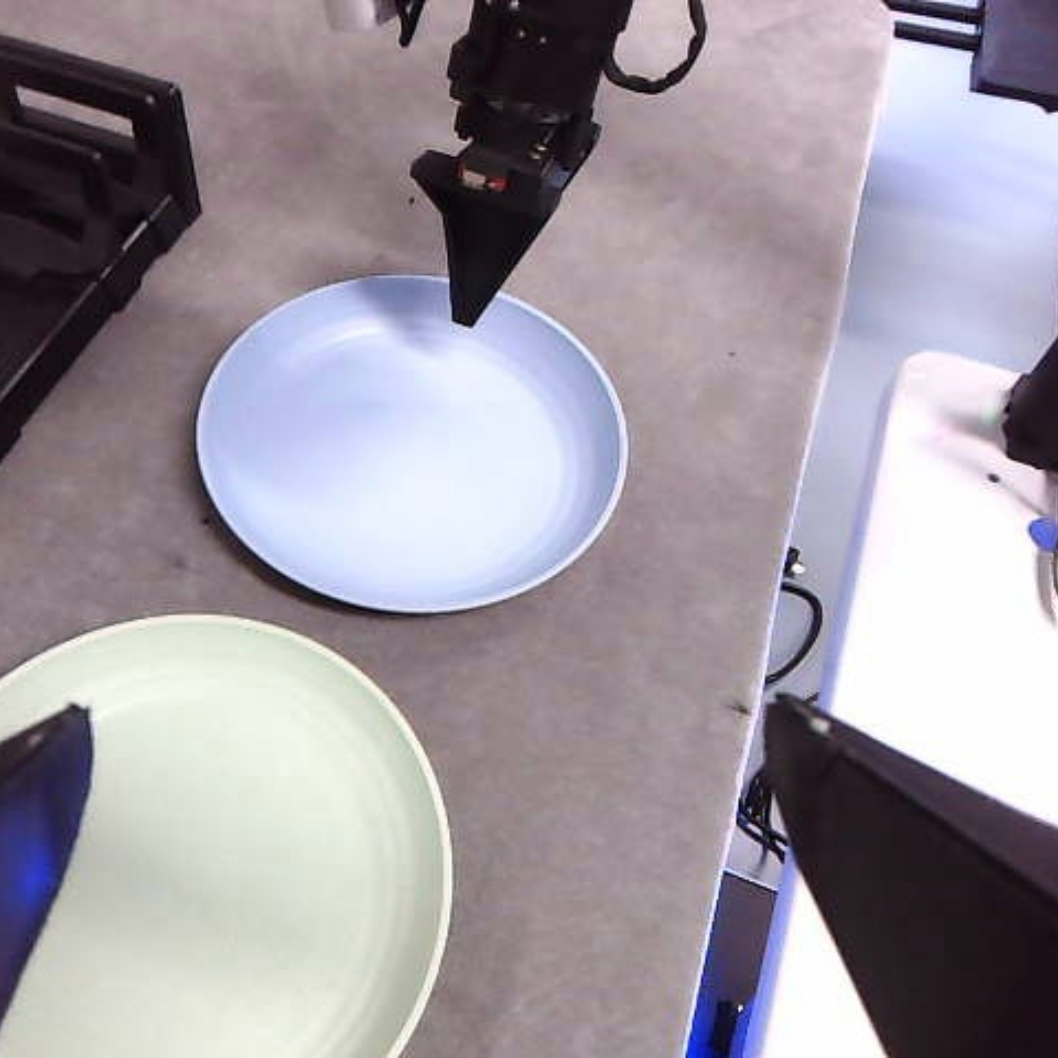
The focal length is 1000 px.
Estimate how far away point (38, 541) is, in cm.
44.8
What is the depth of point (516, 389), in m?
0.506
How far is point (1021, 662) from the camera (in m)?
0.441
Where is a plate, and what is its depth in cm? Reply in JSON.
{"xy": [411, 461], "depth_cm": 48.0}
